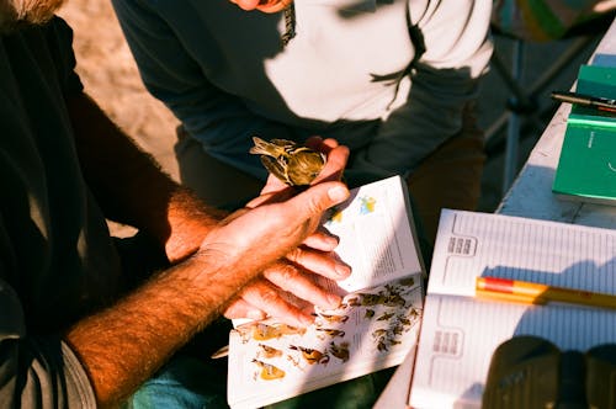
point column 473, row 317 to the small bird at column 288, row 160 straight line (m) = 0.39
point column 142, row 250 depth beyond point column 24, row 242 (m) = 0.29
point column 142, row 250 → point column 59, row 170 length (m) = 0.25
